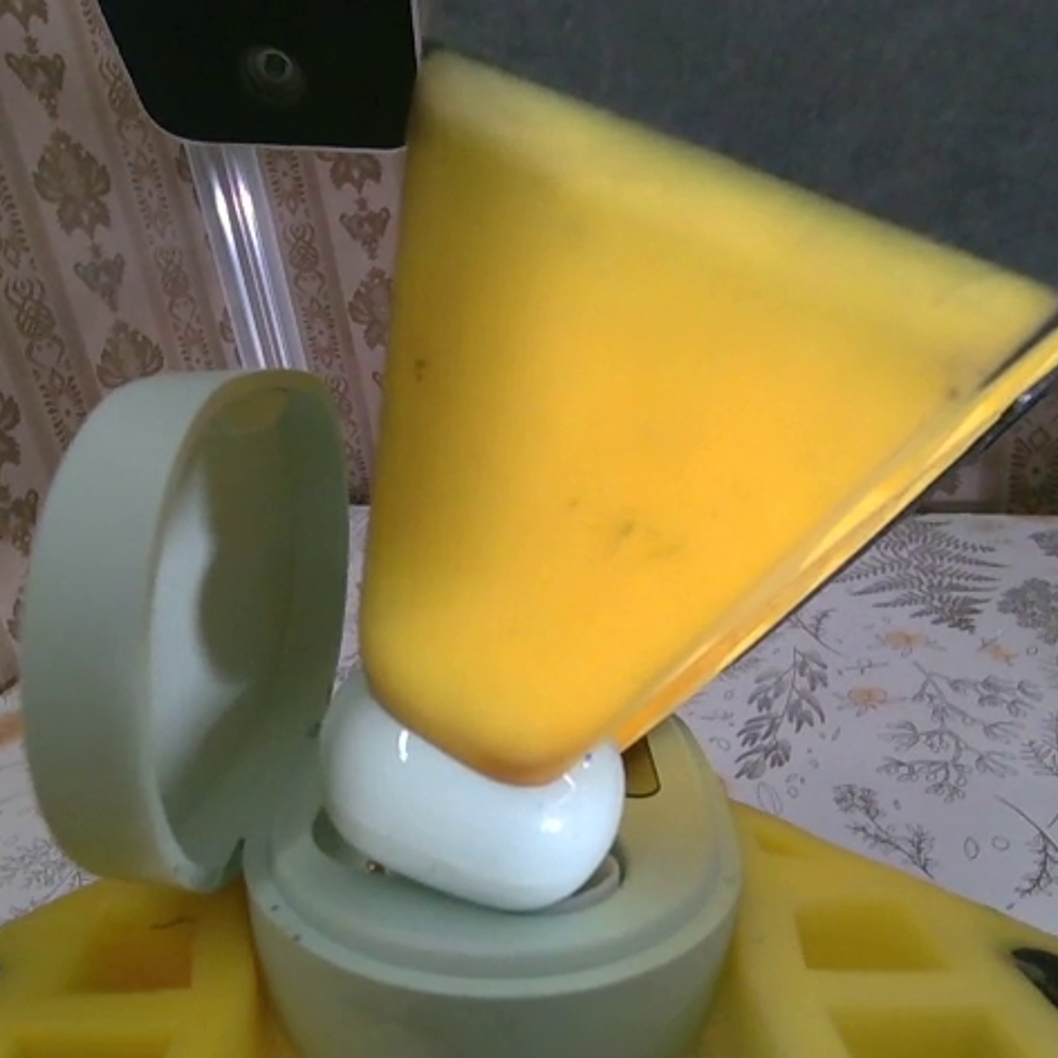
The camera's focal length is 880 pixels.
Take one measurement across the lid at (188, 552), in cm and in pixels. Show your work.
Real size ≈ 3.6 cm
Endpoints: (162, 882), (203, 372)
Size in the image = √((203 − 162)² + (882 − 372)²) = 512 px
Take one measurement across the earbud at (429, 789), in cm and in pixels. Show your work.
Real size ≈ 2.2 cm
Endpoints: (321, 756), (611, 845)
Size in the image = √((611 − 321)² + (845 − 756)²) = 303 px
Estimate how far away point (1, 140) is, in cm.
56.9
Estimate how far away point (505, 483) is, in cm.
4.7
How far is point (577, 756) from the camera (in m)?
0.056
